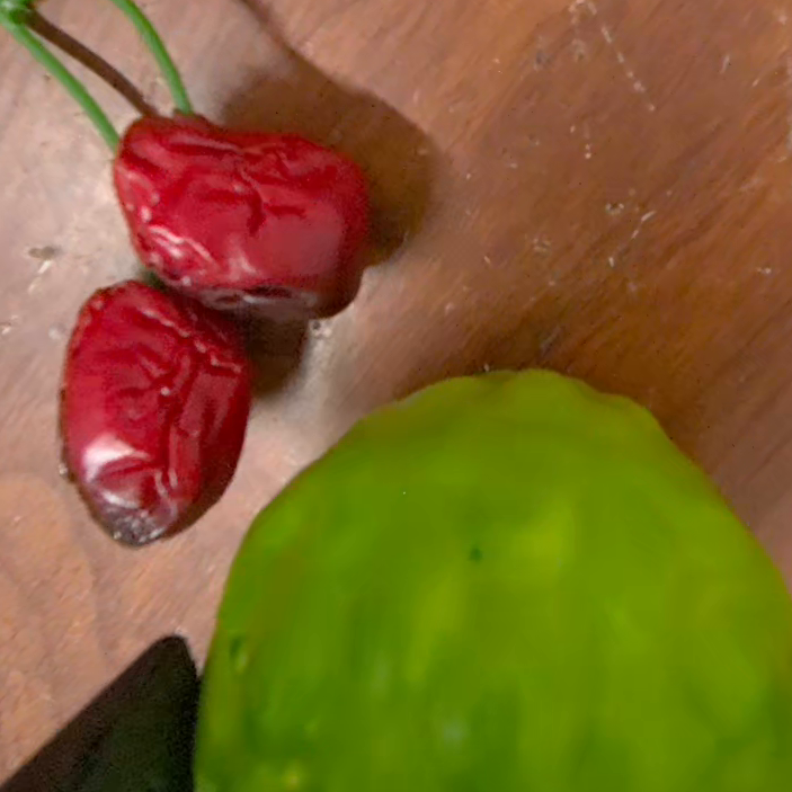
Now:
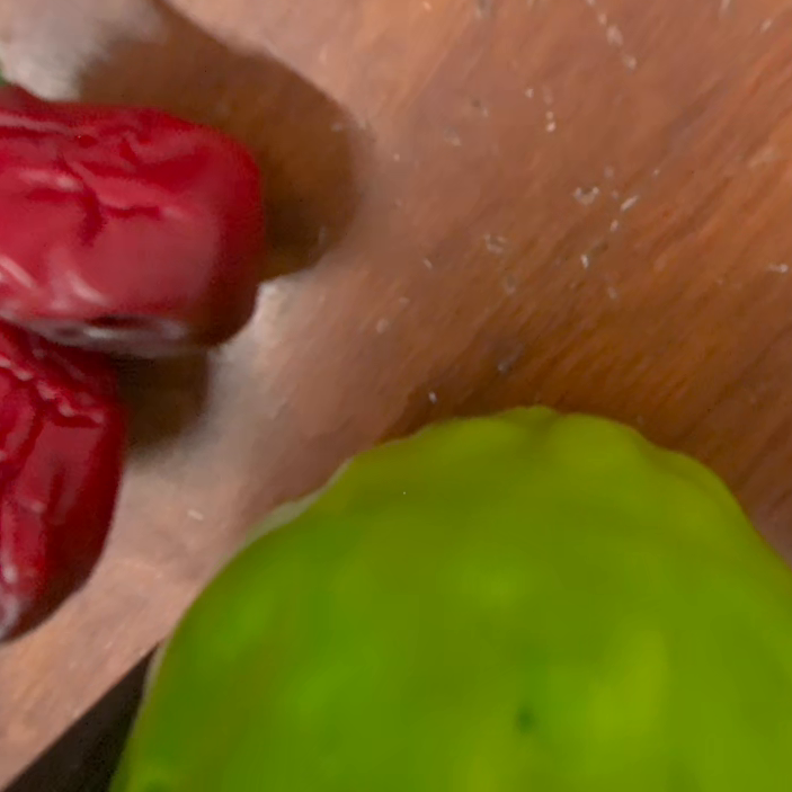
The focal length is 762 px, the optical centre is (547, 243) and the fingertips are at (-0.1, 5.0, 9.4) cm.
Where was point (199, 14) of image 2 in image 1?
[323, 63]
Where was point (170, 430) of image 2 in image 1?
[281, 386]
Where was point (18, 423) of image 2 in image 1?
[181, 369]
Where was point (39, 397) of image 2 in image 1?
[195, 350]
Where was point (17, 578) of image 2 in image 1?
[179, 486]
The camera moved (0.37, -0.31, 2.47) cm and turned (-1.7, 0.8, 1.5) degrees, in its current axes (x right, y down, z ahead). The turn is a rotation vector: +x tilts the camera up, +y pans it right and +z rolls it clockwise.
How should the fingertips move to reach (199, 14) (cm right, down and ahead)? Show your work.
Match in image 1: (323, 63)
Lens distortion: small
Corrected for the turn = (323, 63) rotated by (1.7, -0.8, -1.5) degrees = (305, 44)
Shift in x = 305 - 199 = 106 px
Pixels from centre = 305 - 547 = -242 px
Depth = (focal length * move right - pixels from centre * move ahead) / shift = (762 * 0.37 - (-242) * 2.47) / 106 = (281.94 - (-597.74)) / 106 = 879.68 / 106 = 8.3 cm
Right of the camera ~ -3.8 cm
Down from the camera ~ -2.3 cm
Offset = (right, down, depth) - fingertips = (-3.8, -2.3, 8.3) - (-0.1, 5.0, 9.4) = (-3.7, -7.3, -1.1) cm
Between the fingers? no
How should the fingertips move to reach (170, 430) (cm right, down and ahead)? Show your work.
Match in image 1: (281, 386)
Lens distortion: small
Corrected for the turn = (281, 386) rotated by (1.7, -0.8, -1.5) degrees = (274, 370)
Shift in x = 274 - 170 = 104 px
Pixels from centre = 274 - 547 = -273 px
Depth = (focal length * move right - pixels from centre * move ahead) / shift = (762 * 0.37 - (-273) * 2.47) / 104 = (281.94 - (-674.31)) / 104 = 956.25 / 104 = 9.2 cm
Right of the camera ~ -4.5 cm
Down from the camera ~ 2.1 cm
Offset = (right, down, depth) - fingertips = (-4.5, 2.1, 9.2) - (-0.1, 5.0, 9.4) = (-4.4, -2.9, -0.2) cm
Between the fingers? no
